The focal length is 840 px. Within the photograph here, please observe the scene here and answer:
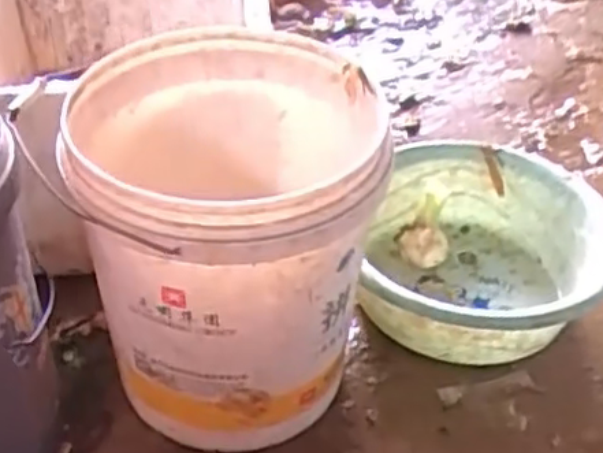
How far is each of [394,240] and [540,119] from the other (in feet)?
1.55

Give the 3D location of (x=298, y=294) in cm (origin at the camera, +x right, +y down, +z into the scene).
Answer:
(-0.3, 6.2, 75.9)

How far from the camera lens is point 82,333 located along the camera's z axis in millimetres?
1021

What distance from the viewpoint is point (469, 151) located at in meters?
1.18

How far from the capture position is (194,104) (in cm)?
91.4

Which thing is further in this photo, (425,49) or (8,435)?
(425,49)

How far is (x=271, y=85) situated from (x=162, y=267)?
300 mm

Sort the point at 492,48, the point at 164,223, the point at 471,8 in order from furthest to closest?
the point at 471,8 → the point at 492,48 → the point at 164,223

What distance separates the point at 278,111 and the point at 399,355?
1.081 ft

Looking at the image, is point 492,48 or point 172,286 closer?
point 172,286

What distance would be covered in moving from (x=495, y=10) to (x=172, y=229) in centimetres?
128.5

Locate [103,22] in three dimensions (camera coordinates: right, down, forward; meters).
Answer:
(-0.367, -0.378, 1.529)

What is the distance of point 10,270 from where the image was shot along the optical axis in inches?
28.77

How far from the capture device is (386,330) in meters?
1.03

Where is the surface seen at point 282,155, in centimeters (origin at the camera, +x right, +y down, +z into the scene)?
(-2.2, -8.3, 97.5)

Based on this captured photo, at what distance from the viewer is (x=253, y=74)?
932 millimetres

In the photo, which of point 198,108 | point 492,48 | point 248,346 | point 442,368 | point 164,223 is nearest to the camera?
point 164,223

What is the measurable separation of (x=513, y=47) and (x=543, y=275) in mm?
633

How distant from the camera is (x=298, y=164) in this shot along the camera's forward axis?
3.228ft

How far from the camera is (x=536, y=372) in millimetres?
1022

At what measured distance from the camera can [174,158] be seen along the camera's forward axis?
956 millimetres

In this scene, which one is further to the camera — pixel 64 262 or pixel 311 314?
pixel 64 262

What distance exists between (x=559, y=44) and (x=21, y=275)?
1.22 metres
